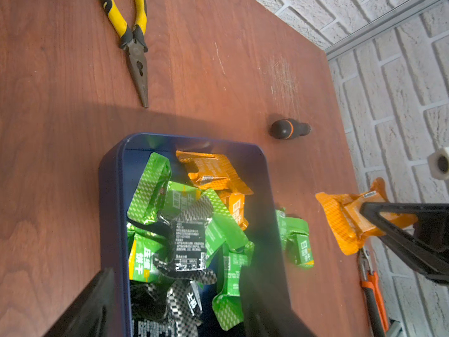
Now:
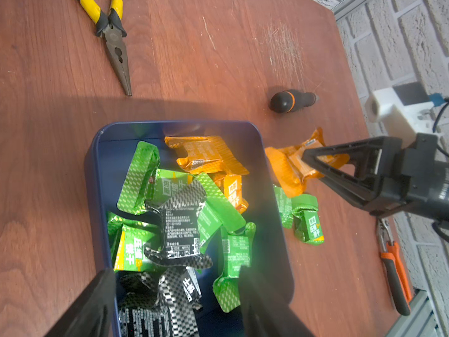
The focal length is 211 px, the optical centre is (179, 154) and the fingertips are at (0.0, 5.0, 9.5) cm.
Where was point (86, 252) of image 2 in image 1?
[94, 259]
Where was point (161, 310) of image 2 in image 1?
[168, 323]
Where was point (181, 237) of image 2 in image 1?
[189, 250]
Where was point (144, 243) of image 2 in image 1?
[152, 254]
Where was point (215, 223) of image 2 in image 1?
[219, 240]
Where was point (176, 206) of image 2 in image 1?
[188, 219]
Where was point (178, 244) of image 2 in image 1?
[186, 257]
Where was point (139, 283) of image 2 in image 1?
[144, 294]
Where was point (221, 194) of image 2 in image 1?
[227, 211]
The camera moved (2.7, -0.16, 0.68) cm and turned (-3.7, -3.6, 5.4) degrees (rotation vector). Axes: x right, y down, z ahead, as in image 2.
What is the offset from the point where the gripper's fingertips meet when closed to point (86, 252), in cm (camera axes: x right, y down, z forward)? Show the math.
Same point in image 1: (94, 259)
Lens distortion: small
With the camera's turn undone = (94, 259) rotated by (3.7, 3.6, -5.4) degrees = (120, 247)
Disparity in x = 120 - 86 = 34 px
Pixels from centre = 120 - 179 = -59 px
Depth = (focal length × move right - pixels from centre × move ahead) / disparity = (211 × 2.7 - (-59) × 0.68) / 34 = (569.7 - (-40.12)) / 34 = 609.82 / 34 = 17.9 cm
Right of the camera ≈ -7.9 cm
Down from the camera ≈ 7.8 cm
Offset = (right, down, depth) - fingertips = (-7.9, 7.8, 17.9) - (0.0, 5.0, 9.5) = (-7.9, 2.8, 8.4) cm
Between the fingers? no
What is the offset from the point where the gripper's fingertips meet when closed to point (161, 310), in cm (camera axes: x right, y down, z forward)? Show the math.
Same point in image 1: (168, 323)
Lens distortion: small
With the camera's turn undone = (168, 323) rotated by (3.7, 3.6, -5.4) degrees = (196, 302)
Disparity in x = 196 - 161 = 35 px
Pixels from centre = 196 - 179 = 17 px
Depth = (focal length × move right - pixels from centre × move ahead) / disparity = (211 × 2.7 - 17 × 0.68) / 35 = (569.7 - 11.56) / 35 = 558.14 / 35 = 15.9 cm
Right of the camera ≈ -1.4 cm
Down from the camera ≈ 11.0 cm
Offset = (right, down, depth) - fingertips = (-1.4, 11.0, 15.9) - (0.0, 5.0, 9.5) = (-1.4, 6.0, 6.4) cm
Between the fingers? no
